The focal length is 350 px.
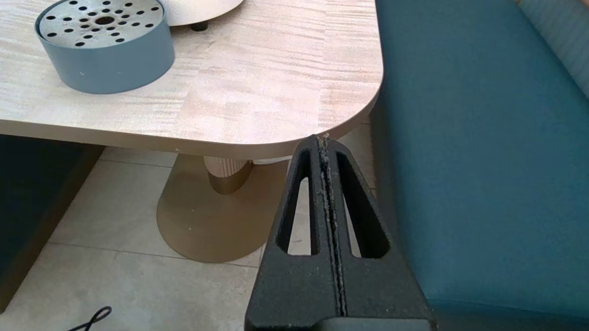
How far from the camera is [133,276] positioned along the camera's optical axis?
98.0 centimetres

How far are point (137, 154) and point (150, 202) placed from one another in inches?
8.87

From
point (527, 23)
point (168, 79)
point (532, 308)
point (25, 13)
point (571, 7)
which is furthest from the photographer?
point (527, 23)

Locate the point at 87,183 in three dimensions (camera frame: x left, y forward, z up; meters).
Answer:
(0.693, 1.169, -0.059)

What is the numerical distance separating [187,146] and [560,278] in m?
0.629

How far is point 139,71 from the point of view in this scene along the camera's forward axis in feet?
1.132

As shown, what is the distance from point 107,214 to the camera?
109.8 cm

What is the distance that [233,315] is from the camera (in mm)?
937

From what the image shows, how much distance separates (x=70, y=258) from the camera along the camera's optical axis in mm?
1000

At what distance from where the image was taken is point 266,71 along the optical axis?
1.264ft

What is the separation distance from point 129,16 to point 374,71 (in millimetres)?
265

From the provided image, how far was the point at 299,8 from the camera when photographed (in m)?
0.483

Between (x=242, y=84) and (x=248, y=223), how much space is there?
783mm

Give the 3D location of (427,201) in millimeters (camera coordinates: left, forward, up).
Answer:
(-249, 671, -67)

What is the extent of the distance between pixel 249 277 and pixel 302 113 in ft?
2.537

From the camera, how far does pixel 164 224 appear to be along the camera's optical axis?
1076 millimetres

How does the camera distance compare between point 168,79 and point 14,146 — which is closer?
point 168,79

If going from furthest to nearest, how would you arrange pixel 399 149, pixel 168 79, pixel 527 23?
pixel 527 23 → pixel 399 149 → pixel 168 79

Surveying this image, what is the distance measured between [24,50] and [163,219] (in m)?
0.769

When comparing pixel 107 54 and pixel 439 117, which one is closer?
pixel 107 54

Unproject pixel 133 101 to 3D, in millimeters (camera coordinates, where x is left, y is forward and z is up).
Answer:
(156, 340, 62)

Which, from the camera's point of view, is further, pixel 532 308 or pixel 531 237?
pixel 531 237

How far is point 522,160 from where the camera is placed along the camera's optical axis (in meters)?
0.749
